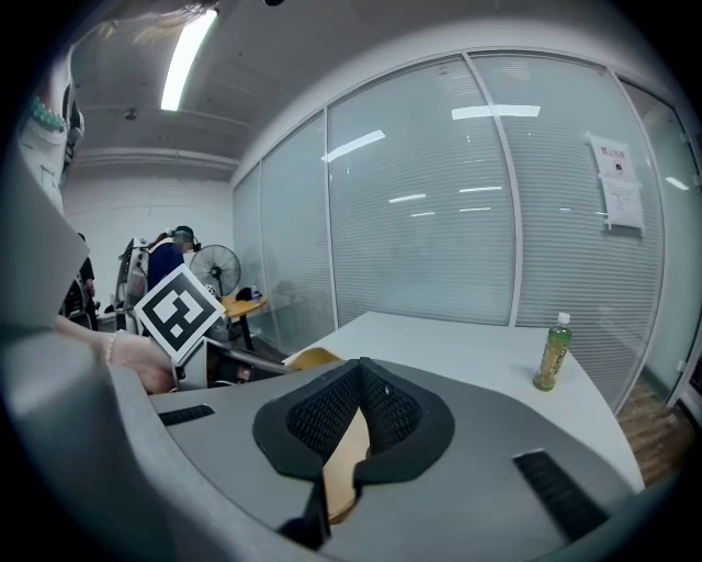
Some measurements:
From the viewpoint of this photo, the surface at (283, 222) is 144.5 centimetres away.
From the camera's viewpoint, the farther of the surface at (276, 289) and the surface at (222, 231) is the surface at (222, 231).
Of the surface at (470, 214) and the surface at (362, 300), the one nearer the lens is the surface at (470, 214).
Of the surface at (422, 168) and the surface at (314, 190), the camera is farther from the surface at (314, 190).
The vector from the surface at (222, 231) to the surface at (362, 300) has a length of 260.9 centimetres.
